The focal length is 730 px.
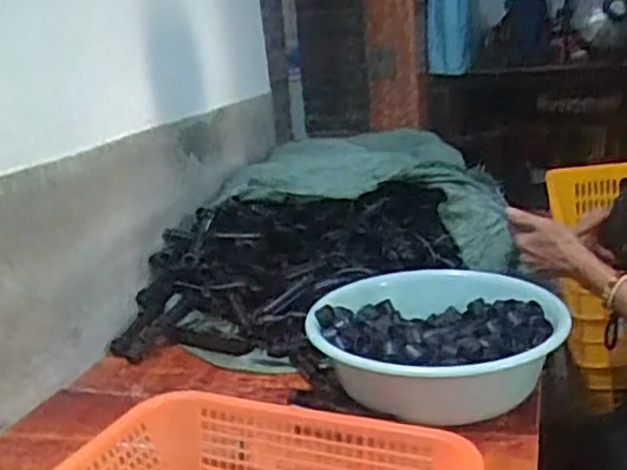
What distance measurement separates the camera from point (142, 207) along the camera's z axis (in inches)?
44.72

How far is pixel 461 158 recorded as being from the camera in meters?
1.262

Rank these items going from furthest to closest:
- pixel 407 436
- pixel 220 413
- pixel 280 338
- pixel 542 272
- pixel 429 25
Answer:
1. pixel 429 25
2. pixel 280 338
3. pixel 542 272
4. pixel 220 413
5. pixel 407 436

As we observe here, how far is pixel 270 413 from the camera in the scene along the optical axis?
2.266 ft

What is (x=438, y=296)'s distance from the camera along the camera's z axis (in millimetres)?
960

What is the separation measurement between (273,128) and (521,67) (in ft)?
4.744

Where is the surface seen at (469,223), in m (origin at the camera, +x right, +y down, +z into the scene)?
(0.255, -0.018, 1.186)

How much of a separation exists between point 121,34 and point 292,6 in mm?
1287

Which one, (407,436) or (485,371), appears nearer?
(407,436)

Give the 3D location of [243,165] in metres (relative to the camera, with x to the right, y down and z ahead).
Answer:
(-0.129, -0.128, 1.359)

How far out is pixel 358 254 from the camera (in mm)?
1172

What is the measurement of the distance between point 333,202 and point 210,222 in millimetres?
208

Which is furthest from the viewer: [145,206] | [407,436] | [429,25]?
[429,25]

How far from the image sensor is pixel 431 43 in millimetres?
2427

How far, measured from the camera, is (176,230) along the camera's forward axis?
3.885 ft

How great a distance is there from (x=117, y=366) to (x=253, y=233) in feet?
0.963

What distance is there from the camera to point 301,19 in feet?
8.075

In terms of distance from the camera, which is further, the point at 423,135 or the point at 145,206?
the point at 423,135

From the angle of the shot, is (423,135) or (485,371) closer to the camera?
(485,371)

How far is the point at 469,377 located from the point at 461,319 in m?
0.231

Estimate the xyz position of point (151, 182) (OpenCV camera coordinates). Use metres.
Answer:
(-0.255, -0.083, 1.162)

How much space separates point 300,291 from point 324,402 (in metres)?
0.232

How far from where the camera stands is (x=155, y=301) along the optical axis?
3.631 feet
